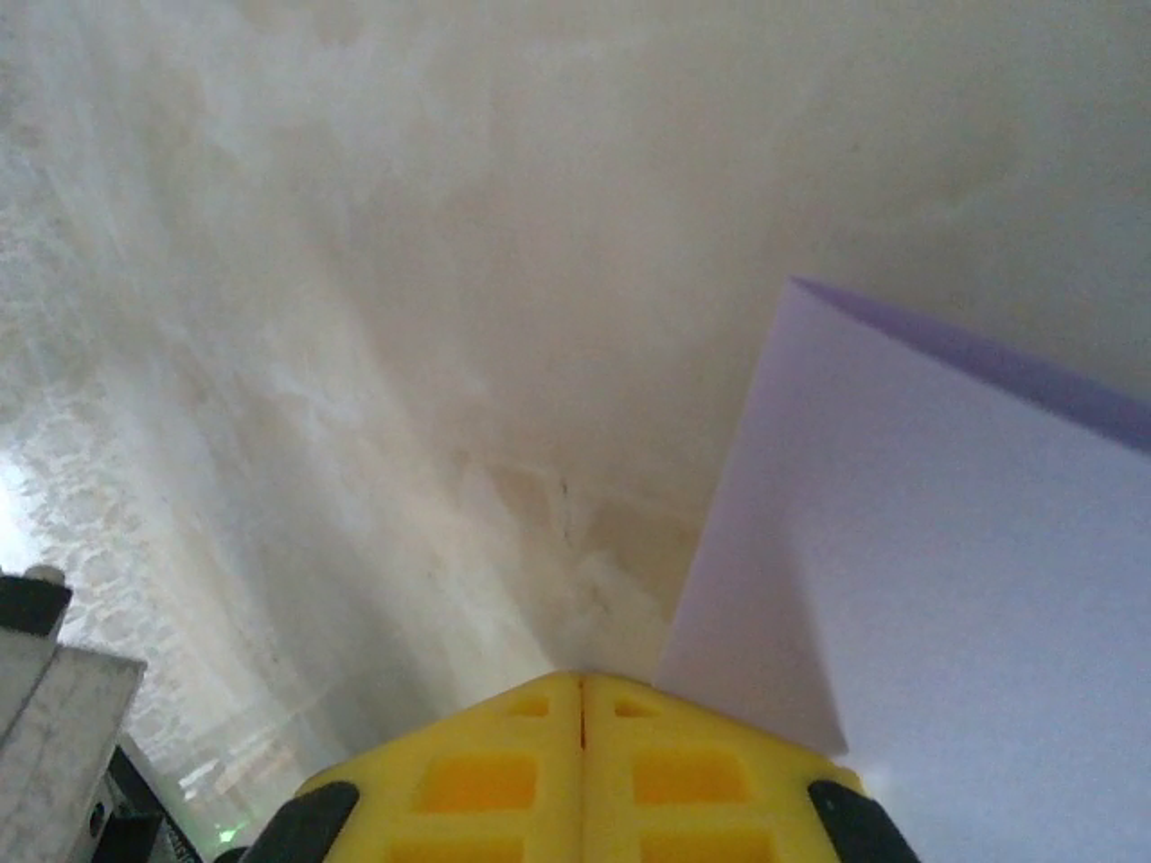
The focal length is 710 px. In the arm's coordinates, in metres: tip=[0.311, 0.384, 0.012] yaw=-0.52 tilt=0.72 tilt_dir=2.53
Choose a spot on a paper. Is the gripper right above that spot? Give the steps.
Paper: at (921, 579)
Where the gripper would land: (587, 700)
Offset right in the image ≈ 0.037 m
Offset up in the image ≈ 0.035 m
Image right, in the arm's axes = (cos(yaw), sin(yaw)) = (cos(-0.52), sin(-0.52)) = (0.868, -0.497)
Image up, in the arm's axes = (-sin(yaw), cos(yaw)) = (0.497, 0.868)
Move = offset right × image right + offset up × image up = 0.037 × (0.868, -0.497) + 0.035 × (0.497, 0.868) = (0.050, 0.012) m
Goal = tip + move = (0.311, 0.384) + (0.050, 0.012) = (0.361, 0.396) m
Length of the move = √(0.050² + 0.012²) = 0.051 m
Lined up (within 0.02 m)? 0.051 ≥ 0.02, so no
